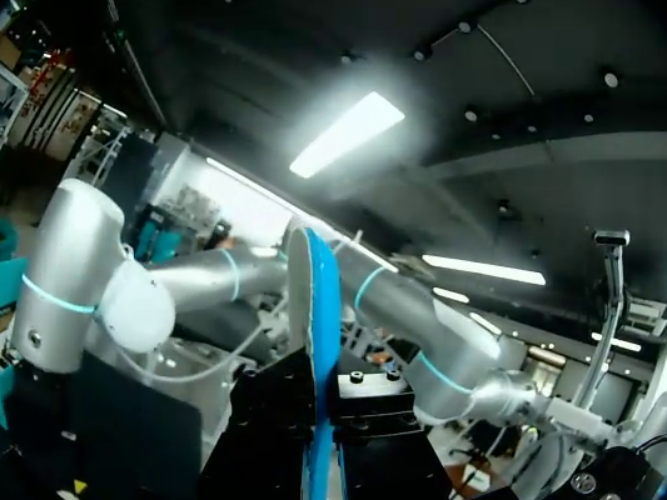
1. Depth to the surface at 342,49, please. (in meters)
1.987 m
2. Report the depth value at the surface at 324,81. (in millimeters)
2484 mm
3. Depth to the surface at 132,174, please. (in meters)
1.378 m
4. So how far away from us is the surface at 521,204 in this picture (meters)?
2.561 m
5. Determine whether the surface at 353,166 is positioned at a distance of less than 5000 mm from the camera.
Yes
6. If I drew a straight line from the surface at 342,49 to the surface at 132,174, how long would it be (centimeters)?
211.2 cm
